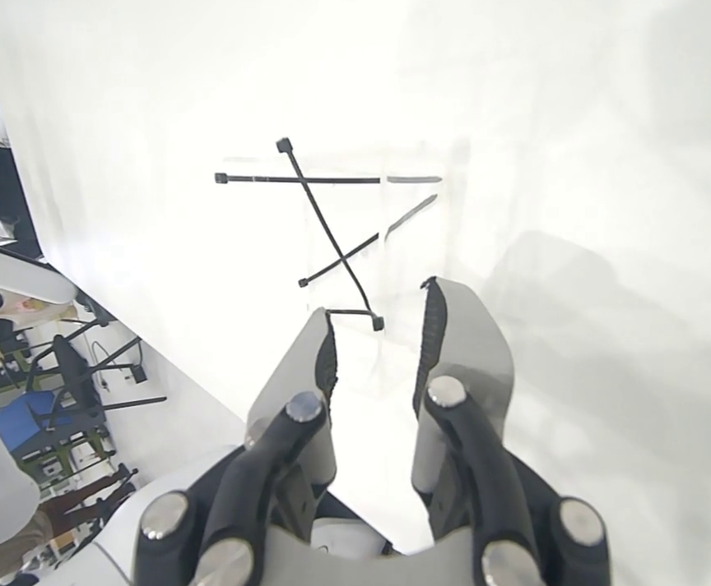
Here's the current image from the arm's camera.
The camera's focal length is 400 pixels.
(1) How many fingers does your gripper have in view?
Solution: Two fingers
(2) How far into the scene is the white worktop at pixel (629, 108), counting from the camera (inches)? A rough figure will do.
Solution: approx. 4 in
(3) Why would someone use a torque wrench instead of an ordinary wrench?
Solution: A torque wrench lets you tighten a bolt to a specific torque, so it is neither too loose nor too tight.
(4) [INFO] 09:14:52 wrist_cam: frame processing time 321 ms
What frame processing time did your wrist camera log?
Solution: The logged frame processing time was 321 ms.
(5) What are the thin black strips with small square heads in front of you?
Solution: Cable ties
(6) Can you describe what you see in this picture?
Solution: My open gripper is above a white surface with several black cable ties lying on it, and part of a room with furniture shows at the lower left.
